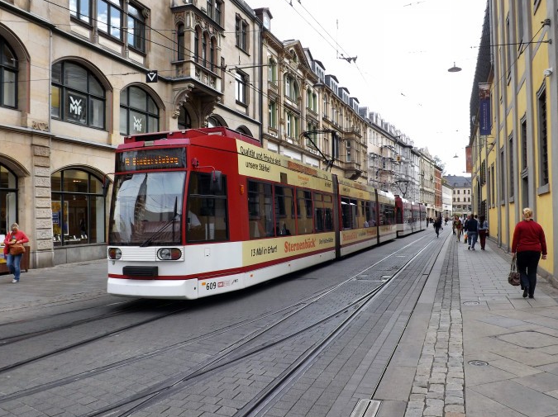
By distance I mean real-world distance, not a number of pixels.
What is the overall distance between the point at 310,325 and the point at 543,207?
7.63 metres

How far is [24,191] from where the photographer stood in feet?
51.4

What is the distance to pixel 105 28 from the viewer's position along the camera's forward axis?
19334mm

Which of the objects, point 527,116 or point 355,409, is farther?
point 527,116

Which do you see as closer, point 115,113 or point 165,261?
point 165,261

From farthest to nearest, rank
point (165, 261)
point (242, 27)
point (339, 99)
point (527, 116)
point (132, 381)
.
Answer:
point (339, 99) > point (242, 27) > point (527, 116) > point (165, 261) > point (132, 381)

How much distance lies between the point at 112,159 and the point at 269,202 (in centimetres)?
1055

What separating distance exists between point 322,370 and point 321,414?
1209mm

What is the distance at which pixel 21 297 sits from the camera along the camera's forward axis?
1044 centimetres

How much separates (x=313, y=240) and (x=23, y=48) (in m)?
11.0

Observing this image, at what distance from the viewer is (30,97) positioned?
1563 centimetres

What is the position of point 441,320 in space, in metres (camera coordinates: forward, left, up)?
(7.62, -2.52, -1.75)

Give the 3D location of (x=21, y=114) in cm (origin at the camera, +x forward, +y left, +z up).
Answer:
(1566, 825, 302)

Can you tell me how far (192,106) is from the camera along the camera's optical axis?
81.0 ft

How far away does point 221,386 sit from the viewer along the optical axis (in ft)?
16.0

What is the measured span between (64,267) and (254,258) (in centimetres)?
901

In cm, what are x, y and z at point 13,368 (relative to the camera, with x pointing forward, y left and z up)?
(551, 295, -178)

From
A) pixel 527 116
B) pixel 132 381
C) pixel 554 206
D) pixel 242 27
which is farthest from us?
pixel 242 27

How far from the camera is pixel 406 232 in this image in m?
40.0

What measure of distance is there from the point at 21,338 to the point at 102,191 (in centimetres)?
1342

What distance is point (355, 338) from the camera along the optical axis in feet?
22.2

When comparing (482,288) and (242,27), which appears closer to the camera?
(482,288)

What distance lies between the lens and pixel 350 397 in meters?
4.59
